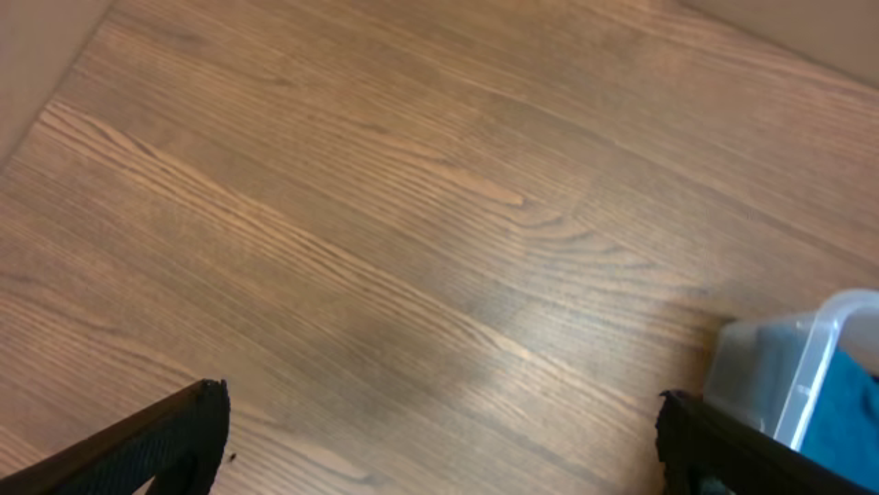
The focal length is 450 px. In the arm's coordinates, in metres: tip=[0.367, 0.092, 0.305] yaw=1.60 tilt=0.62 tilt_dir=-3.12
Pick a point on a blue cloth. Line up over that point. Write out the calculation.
Blue cloth: at (841, 442)
Where the gripper would land: (438, 343)
Gap right in the image ≈ 0.317 m
Gap up in the image ≈ -0.072 m
Image right, in the arm's axes = (cos(yaw), sin(yaw)) = (cos(1.60), sin(1.60)) = (-0.029, 1.000)
Image up, in the arm's axes = (-sin(yaw), cos(yaw)) = (-1.000, -0.029)
Move = gap right * image right + gap up * image up = 0.317 * (-0.029, 1.000) + (-0.072) * (-1.000, -0.029) = (0.063, 0.319) m
Target = tip + move = (0.367, 0.092) + (0.063, 0.319) = (0.430, 0.411) m
Distance to move = sqrt(0.063^2 + 0.319^2) = 0.325 m
Lined up already (within 0.02 m)? 0.325 >= 0.02, so no
